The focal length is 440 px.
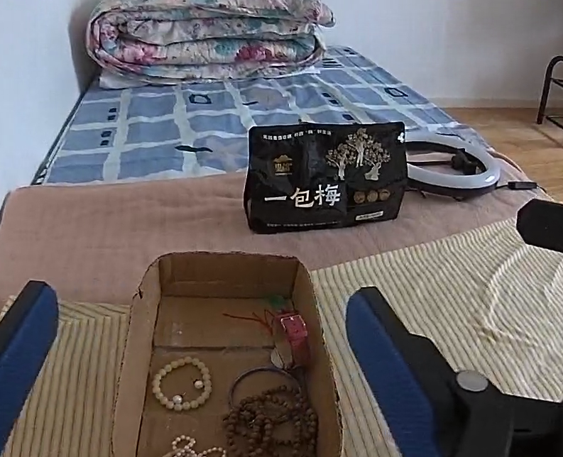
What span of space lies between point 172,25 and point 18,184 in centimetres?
69.6

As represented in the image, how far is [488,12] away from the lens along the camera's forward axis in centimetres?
182.3

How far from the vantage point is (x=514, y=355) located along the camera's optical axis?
17.58 inches

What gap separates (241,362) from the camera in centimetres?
43.0

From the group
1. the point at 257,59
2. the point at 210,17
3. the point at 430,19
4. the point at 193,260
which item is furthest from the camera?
the point at 430,19

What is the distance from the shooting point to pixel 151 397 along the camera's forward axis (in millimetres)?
384

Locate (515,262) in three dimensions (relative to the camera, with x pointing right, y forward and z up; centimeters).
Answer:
(34.5, 57.8, -5.9)

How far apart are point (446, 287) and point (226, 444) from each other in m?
0.34

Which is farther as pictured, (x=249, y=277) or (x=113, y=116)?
(x=113, y=116)

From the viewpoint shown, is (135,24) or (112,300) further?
(135,24)

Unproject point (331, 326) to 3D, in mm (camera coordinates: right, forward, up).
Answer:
(58, 484, -109)

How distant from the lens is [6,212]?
1.911 ft

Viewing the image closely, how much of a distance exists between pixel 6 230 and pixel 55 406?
329 millimetres

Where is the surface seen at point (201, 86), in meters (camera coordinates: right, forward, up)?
(-0.227, 1.210, 0.411)

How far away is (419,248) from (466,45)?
1745 millimetres

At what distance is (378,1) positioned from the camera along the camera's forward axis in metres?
1.69

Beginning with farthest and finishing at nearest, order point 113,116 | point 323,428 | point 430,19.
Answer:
1. point 430,19
2. point 113,116
3. point 323,428

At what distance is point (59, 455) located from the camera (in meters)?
0.32

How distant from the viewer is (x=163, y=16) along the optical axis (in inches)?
42.88

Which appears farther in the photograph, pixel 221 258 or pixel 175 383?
pixel 221 258

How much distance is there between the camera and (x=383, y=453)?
35.7 centimetres

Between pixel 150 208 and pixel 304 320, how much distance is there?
12.75 inches

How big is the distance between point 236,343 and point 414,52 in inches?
71.67
